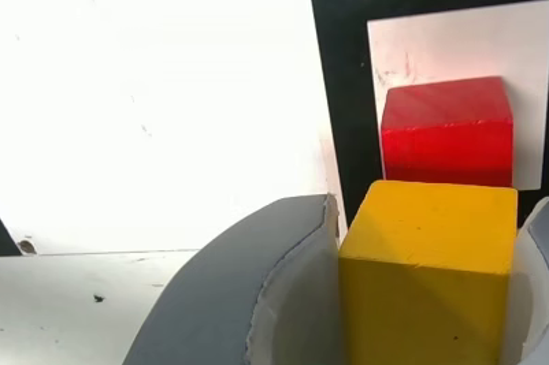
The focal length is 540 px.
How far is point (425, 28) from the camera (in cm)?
18.2
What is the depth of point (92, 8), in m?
0.19
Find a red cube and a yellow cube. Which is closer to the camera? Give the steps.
Red cube: pixel (445, 131), depth ≈ 16.3 cm
Yellow cube: pixel (425, 254), depth ≈ 12.0 cm
Compare the depths: 12.0 < 16.3
Closer to the camera: yellow cube
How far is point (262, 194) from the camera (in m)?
0.23
